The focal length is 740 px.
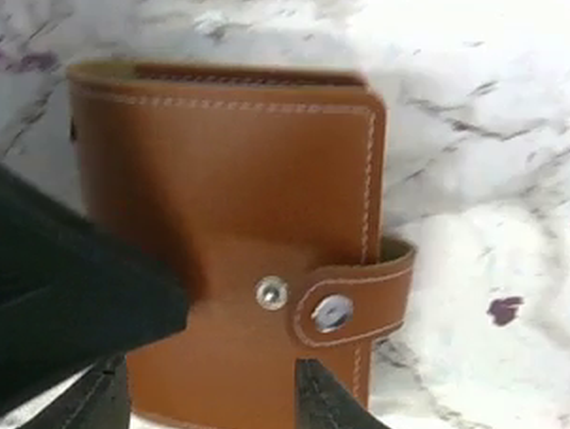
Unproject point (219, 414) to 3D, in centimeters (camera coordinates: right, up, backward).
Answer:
(-1.9, -5.7, -20.6)

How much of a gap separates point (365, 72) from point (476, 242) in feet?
0.17

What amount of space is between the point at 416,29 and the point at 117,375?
0.331ft

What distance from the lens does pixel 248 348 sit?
0.20 m

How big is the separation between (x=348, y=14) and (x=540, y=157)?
0.186 ft

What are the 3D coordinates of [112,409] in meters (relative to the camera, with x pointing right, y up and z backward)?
(-0.030, -0.034, -0.126)

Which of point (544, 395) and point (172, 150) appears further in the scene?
point (544, 395)

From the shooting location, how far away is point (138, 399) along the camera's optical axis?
0.21 meters

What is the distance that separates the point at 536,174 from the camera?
0.599ft

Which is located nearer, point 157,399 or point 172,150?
point 172,150

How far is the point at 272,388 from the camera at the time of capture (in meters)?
0.20

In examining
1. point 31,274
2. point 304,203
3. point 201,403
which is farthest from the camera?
point 201,403

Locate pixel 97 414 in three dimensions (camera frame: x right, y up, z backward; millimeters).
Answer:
(-30, -32, -113)

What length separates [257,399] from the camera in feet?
0.66

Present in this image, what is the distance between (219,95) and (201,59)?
0.072 feet

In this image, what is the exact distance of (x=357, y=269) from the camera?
6.85 inches

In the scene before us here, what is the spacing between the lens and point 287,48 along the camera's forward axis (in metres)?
0.18

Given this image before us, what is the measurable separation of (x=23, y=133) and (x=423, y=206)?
0.358 feet

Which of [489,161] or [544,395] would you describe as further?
[544,395]

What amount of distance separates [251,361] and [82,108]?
78mm

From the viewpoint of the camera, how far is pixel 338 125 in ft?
0.53

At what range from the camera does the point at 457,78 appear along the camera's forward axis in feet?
0.58

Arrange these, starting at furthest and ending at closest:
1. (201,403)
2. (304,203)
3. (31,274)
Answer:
(201,403), (304,203), (31,274)
